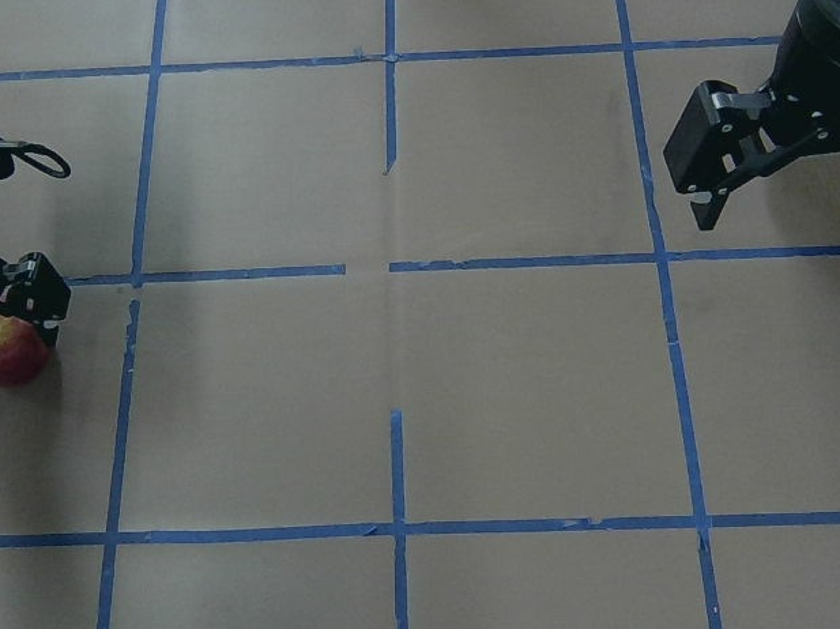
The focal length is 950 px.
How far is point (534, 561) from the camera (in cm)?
76.9
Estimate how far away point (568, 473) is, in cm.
79.8
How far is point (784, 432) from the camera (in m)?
0.80
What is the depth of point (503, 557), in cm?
77.3
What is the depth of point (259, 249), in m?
0.90
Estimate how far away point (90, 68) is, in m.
1.00
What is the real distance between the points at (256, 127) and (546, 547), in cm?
48.8
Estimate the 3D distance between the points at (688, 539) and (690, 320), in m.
0.19
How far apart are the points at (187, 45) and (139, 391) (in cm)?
37.7
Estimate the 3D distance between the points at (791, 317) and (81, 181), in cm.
68.1
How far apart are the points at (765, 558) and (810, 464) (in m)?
0.09
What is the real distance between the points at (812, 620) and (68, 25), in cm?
91.1
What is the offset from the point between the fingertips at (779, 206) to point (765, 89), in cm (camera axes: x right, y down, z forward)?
-4.2, -5.1, -8.3
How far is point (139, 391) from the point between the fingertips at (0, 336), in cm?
12.7
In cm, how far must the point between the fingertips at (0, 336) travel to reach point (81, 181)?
19.5
